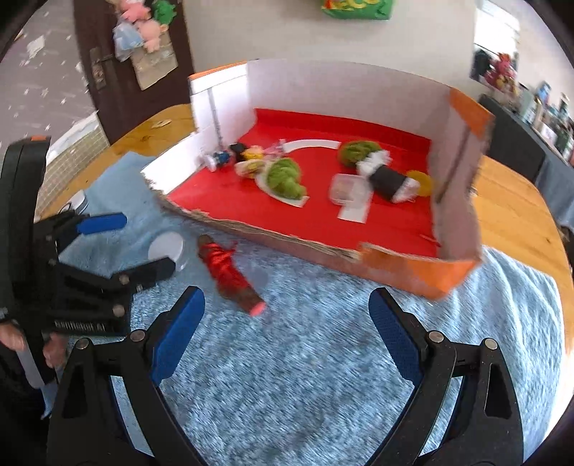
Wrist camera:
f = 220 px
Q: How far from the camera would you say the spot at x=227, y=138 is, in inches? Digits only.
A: 10.9
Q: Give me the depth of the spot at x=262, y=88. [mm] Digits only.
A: 273
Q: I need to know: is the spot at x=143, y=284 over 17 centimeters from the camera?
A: no
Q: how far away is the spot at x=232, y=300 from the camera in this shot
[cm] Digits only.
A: 14.4
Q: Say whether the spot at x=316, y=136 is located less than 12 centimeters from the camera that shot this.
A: no
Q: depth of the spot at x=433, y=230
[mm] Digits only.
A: 162
